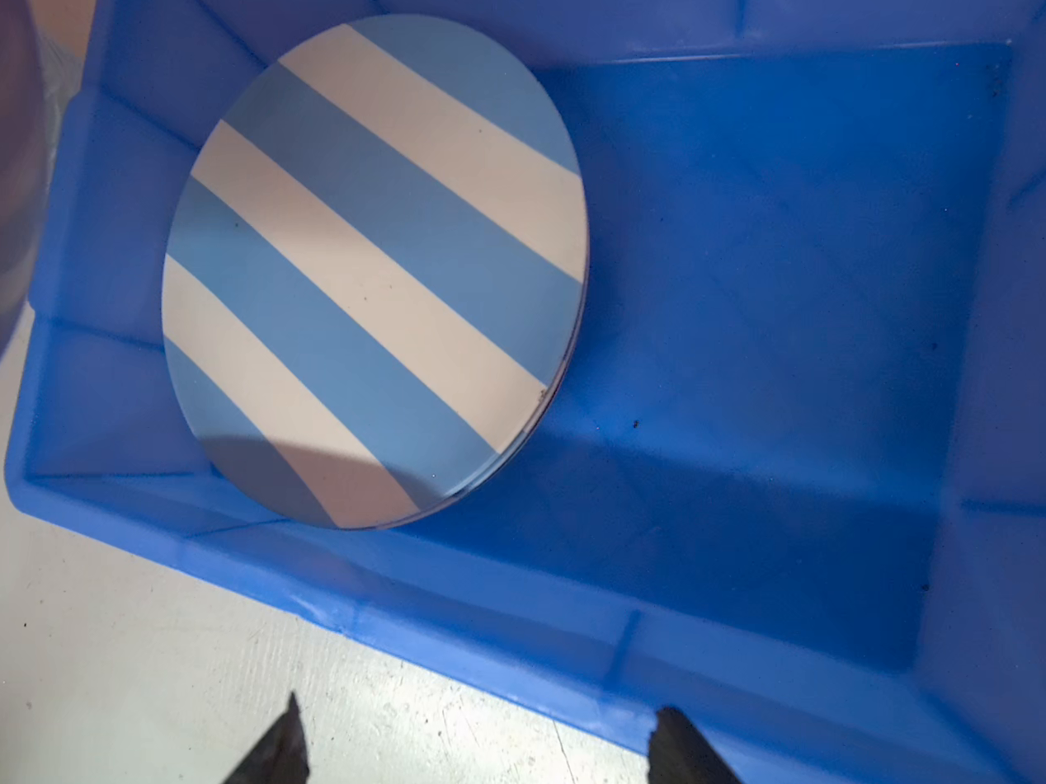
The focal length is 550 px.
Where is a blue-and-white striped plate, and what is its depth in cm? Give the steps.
Location: (375, 266)
Opposite edges: (324, 524), (426, 17)
Apparent size = sqrt((426 - 324)^2 + (524 - 17)^2) = 517 px
True size ≈ 20.0 cm
Distance from the camera = focal length * true size / apparent size = 550 * 20.0 / 517 = 21.3 cm
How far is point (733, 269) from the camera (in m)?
0.22
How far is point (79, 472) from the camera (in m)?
0.25
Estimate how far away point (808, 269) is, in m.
0.21
